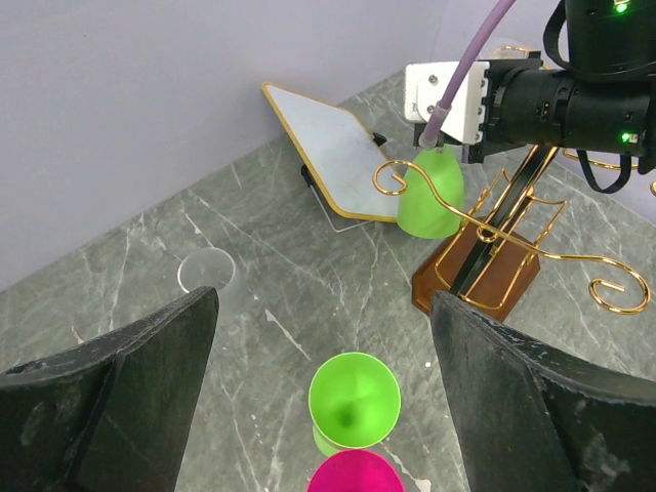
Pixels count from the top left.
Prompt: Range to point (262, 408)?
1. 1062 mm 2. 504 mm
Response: 2

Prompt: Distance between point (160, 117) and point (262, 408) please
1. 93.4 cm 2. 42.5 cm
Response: 2

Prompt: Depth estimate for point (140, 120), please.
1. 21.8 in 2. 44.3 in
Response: 1

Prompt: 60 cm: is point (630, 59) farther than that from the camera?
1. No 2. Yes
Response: 1

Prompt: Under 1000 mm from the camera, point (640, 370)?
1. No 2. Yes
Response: 2

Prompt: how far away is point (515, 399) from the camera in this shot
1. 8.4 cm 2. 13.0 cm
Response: 1

